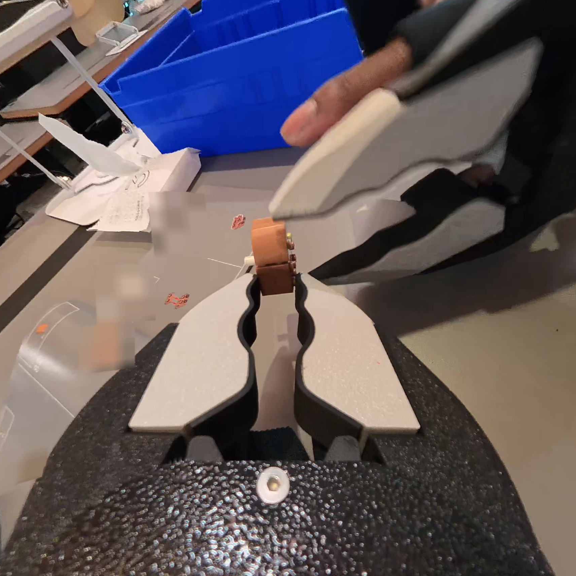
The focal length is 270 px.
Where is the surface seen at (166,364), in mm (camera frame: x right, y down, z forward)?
(-35, 22, 75)

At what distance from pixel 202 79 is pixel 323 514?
1.116 feet

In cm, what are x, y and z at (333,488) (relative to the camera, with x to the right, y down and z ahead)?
(0.8, 3.6, 4.7)

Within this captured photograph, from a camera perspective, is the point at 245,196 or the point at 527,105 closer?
the point at 527,105

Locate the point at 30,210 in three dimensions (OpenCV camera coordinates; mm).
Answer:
(-1358, -407, 1389)

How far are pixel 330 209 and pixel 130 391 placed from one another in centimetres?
9.0

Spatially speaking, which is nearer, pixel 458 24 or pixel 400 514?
pixel 400 514

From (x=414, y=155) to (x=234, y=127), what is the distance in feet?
0.881

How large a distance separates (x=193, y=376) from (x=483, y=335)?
0.522 feet

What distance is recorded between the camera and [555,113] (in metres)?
0.101

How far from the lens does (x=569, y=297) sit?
0.509ft

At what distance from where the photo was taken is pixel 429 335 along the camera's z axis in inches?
6.44

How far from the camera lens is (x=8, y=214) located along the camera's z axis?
1.337m

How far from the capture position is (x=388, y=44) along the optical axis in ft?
0.339

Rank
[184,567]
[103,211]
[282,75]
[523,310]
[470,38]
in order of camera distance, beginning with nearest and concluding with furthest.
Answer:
[184,567] < [470,38] < [523,310] < [282,75] < [103,211]

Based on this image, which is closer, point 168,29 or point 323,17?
point 323,17

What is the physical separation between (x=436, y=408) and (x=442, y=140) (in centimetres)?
8.9

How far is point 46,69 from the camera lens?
1710 millimetres

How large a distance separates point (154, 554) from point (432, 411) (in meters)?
0.062

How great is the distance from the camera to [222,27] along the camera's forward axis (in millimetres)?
403

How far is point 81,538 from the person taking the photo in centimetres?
3.9

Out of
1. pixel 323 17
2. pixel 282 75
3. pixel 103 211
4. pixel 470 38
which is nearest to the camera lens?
pixel 470 38

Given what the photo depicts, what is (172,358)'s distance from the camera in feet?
0.255
